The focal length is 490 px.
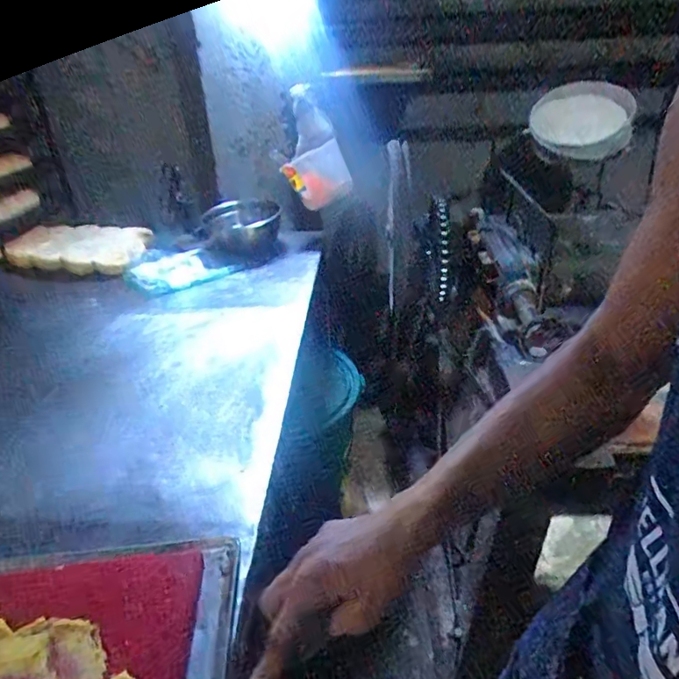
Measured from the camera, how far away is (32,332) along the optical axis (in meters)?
0.950

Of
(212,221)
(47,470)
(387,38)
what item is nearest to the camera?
(47,470)

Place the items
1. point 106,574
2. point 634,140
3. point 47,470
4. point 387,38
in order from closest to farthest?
point 106,574, point 47,470, point 387,38, point 634,140

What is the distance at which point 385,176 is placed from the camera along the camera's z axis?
134.0cm

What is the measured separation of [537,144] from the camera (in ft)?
3.662

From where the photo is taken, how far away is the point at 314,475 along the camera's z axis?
4.042ft

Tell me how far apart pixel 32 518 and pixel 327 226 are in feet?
3.312

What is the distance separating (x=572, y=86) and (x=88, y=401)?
3.922ft

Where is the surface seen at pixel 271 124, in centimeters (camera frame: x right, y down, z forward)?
(-16.0, -50.6, 116.3)

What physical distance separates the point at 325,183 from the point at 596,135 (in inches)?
24.61

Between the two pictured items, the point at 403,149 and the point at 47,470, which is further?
the point at 403,149

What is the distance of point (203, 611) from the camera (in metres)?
0.462

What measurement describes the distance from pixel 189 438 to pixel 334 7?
766 millimetres

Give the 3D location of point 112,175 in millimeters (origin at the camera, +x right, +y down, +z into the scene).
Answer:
(-555, -402, 1211)

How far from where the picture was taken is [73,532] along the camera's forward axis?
1.793 ft

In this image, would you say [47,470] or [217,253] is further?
[217,253]

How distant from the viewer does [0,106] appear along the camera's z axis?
103.7 cm

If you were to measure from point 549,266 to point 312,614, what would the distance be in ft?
2.571

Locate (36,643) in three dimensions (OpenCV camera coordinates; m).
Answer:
(-0.257, 0.257, 0.419)

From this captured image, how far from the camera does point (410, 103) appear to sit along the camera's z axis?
1156mm

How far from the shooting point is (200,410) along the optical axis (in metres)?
0.756

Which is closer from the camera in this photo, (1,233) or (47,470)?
(47,470)

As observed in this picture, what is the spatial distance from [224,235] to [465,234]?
65.5 centimetres
